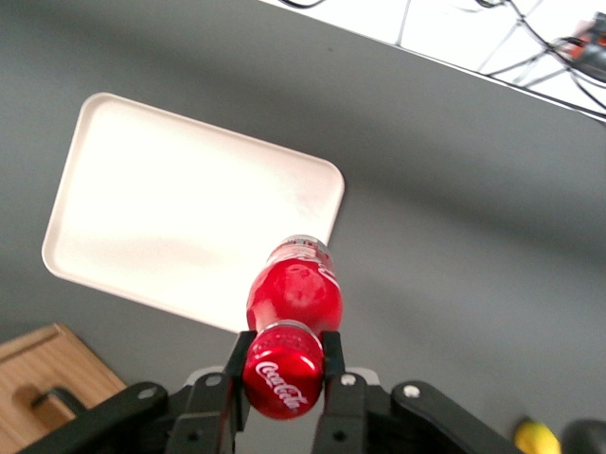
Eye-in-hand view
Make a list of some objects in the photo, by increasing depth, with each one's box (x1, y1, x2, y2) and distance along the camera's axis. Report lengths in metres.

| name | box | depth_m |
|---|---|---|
| wooden box | [0, 324, 125, 454] | 0.454 |
| white rectangular tray | [43, 94, 345, 331] | 0.511 |

